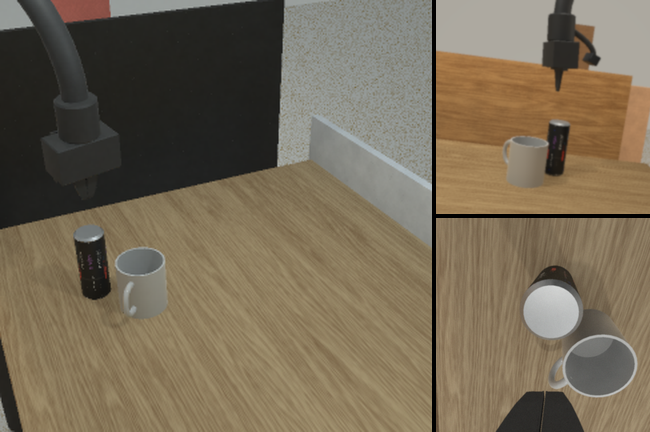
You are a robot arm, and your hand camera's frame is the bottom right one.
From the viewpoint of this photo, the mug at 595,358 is 12.1 inches away.
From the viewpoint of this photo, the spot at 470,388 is 14.3 inches away.
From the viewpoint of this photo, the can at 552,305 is 6.0 inches away.
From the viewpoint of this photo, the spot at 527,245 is 10.3 inches away.
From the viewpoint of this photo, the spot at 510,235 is 10.2 inches away.
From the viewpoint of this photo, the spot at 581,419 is 14.7 inches away.
